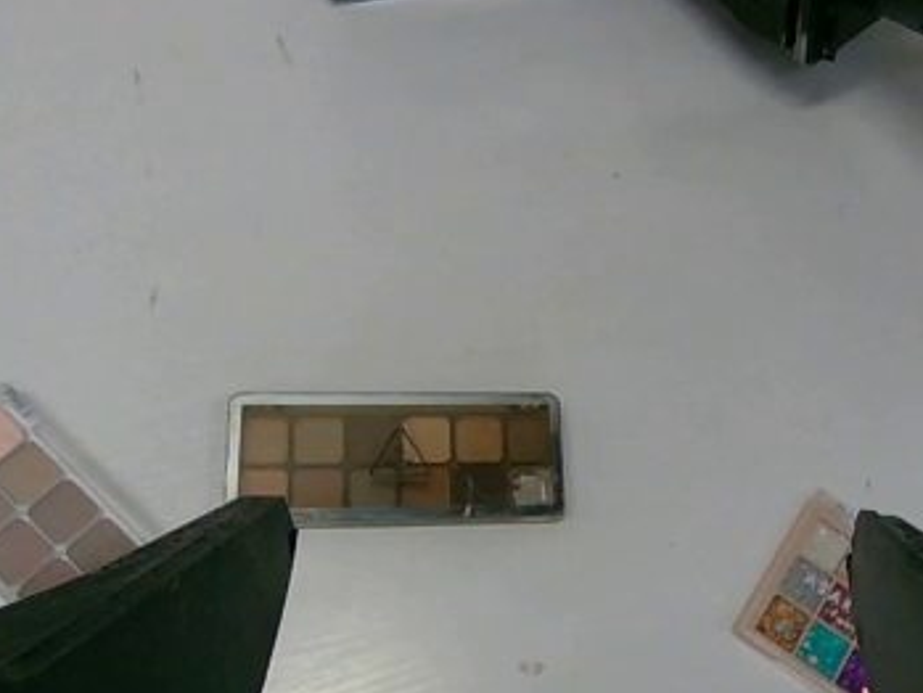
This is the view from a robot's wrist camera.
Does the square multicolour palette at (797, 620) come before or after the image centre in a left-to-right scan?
After.

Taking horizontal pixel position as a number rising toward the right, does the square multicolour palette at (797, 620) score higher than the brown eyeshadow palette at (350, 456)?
Yes.

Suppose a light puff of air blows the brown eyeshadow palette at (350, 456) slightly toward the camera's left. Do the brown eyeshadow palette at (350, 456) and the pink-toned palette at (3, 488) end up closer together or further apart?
Closer together.

